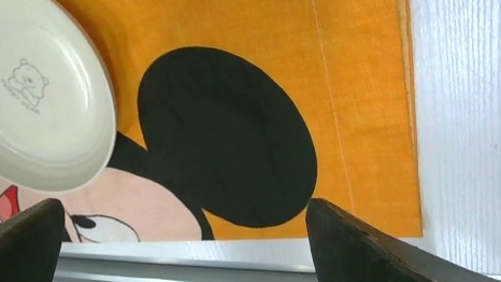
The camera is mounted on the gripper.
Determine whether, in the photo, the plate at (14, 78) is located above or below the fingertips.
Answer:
above
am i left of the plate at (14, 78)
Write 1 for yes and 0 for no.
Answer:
0
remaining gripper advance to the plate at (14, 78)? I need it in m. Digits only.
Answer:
0.201
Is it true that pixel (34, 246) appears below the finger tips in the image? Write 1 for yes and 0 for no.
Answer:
1
